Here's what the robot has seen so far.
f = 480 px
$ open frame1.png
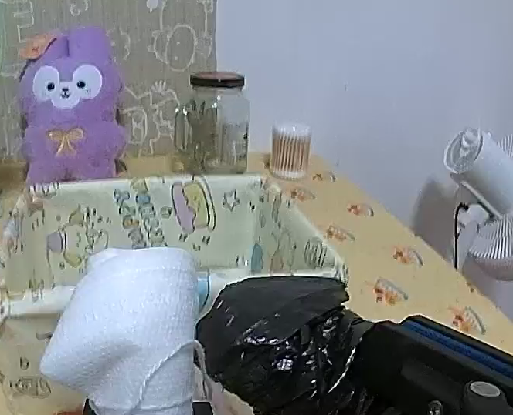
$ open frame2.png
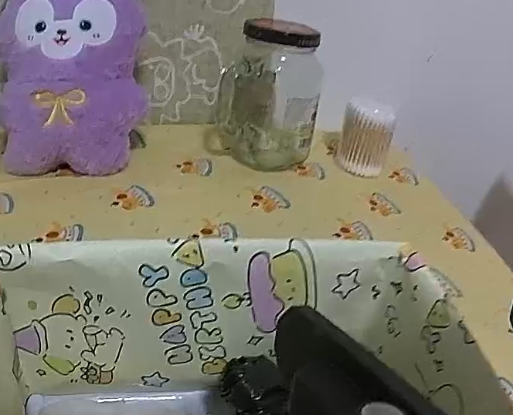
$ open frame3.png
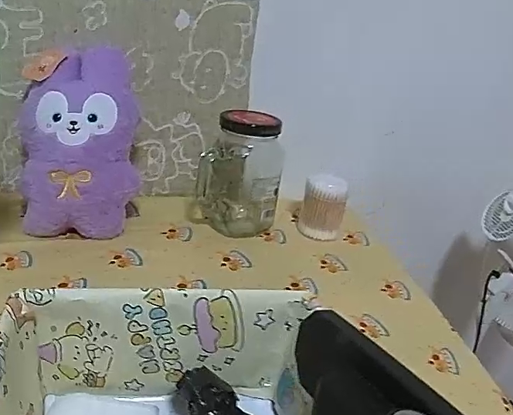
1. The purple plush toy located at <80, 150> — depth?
About 48.2 centimeters
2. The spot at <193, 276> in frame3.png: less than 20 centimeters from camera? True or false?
False
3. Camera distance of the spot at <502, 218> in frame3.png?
About 68.6 centimeters
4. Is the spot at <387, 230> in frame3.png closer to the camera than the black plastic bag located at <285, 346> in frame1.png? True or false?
False
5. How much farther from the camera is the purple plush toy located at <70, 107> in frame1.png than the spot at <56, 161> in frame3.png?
7.8 centimeters
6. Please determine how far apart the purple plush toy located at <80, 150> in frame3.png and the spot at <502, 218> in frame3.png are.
About 61.6 centimeters
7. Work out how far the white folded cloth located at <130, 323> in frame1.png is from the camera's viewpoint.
About 9.1 centimeters
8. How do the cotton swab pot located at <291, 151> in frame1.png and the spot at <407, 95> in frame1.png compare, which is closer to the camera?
The cotton swab pot located at <291, 151> in frame1.png
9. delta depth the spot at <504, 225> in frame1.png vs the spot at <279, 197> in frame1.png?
About 42.2 centimeters
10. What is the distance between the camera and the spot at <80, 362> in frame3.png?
About 27.9 centimeters
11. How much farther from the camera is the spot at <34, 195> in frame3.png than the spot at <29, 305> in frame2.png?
31.3 centimeters
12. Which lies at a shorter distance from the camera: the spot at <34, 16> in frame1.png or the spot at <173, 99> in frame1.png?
The spot at <34, 16> in frame1.png
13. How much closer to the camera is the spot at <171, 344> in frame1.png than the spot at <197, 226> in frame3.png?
48.6 centimeters
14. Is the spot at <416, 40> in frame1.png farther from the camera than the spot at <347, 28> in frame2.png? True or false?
True
